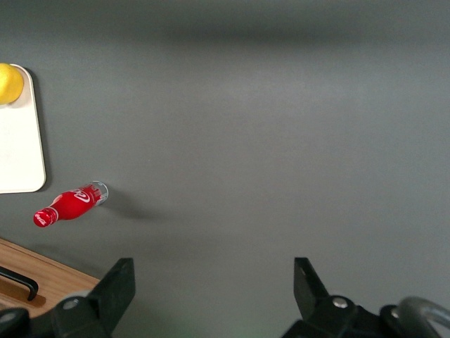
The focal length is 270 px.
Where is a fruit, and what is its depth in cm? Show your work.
Pixel: (10, 82)
Opposite edges: (11, 65), (11, 103)
Apparent span = 103 - 65 = 38 px
True span ~ 7.4 cm
Distance = focal length * true span / apparent span = 270 * 7.4 / 38 = 52.6 cm
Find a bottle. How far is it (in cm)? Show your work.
Pixel: (70, 204)
Opposite edges: (64, 191), (77, 217)
Apparent span = sqrt((77 - 64)**2 + (217 - 191)**2) = 29 px
True span ~ 5.3 cm
Distance = focal length * true span / apparent span = 270 * 5.3 / 29 = 49.3 cm
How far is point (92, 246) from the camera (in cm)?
61.5
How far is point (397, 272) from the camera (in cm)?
64.8
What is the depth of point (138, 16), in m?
0.564
